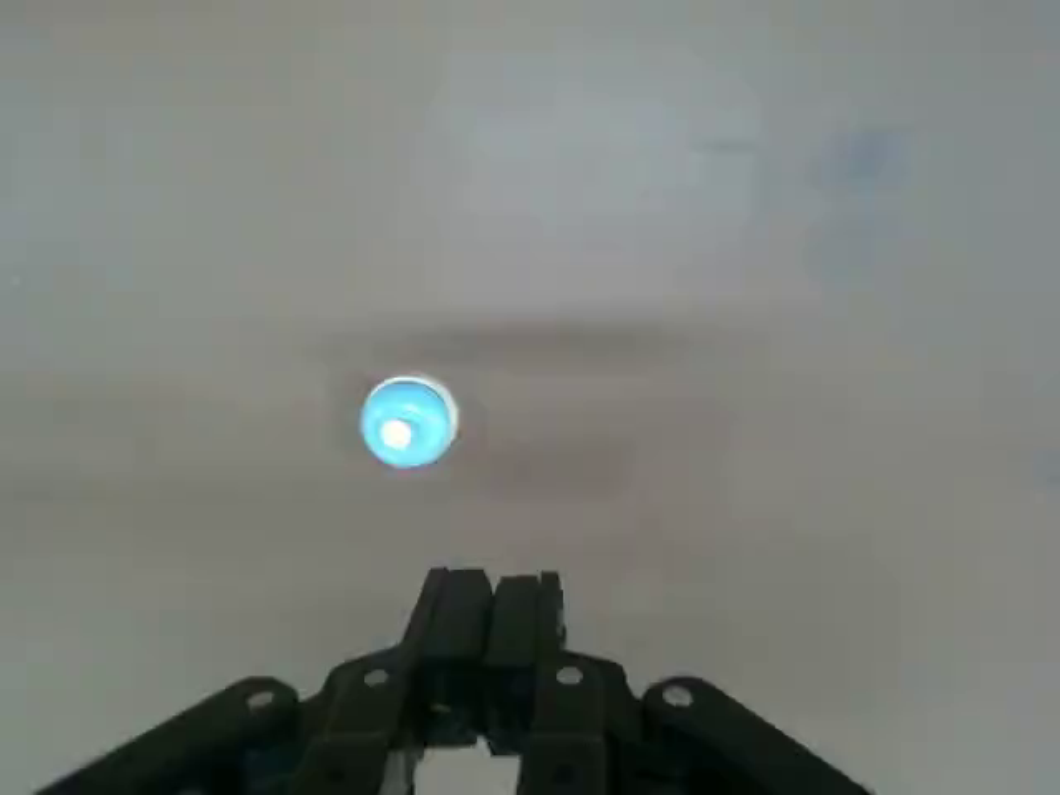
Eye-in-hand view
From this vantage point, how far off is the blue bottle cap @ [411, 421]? 41cm
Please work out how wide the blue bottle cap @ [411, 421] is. 6cm
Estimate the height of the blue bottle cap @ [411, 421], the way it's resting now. 4cm
